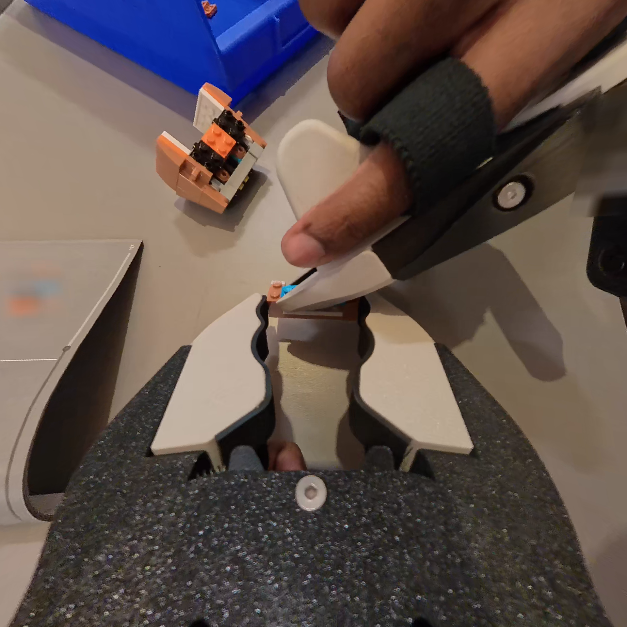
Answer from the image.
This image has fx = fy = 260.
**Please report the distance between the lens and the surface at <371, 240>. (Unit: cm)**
~8.9 centimeters

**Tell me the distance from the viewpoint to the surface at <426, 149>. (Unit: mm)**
~66 millimeters

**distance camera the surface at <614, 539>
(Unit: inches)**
~5.6 inches

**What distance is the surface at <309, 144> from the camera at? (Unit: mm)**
~86 millimeters

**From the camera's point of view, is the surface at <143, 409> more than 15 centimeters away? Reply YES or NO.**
NO

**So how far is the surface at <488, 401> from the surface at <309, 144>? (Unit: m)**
~0.094 meters

